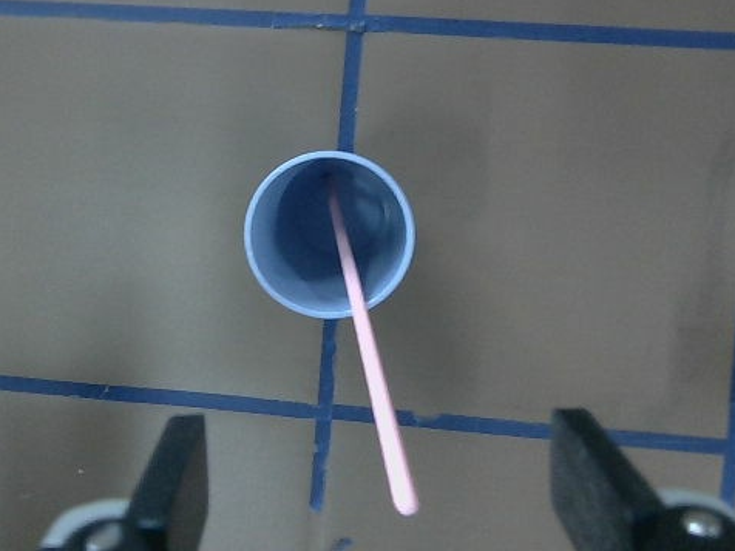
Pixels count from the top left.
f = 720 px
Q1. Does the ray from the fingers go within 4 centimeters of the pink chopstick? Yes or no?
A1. no

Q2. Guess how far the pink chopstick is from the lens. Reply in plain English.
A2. The estimated depth of the pink chopstick from the camera is 25.5 centimeters.

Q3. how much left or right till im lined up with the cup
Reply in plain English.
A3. Compared with the fingertips, the cup sits off to the side by 3.1 centimeters left.

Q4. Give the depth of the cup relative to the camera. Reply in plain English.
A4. The distance from the camera to the cup is 41.7 centimeters.

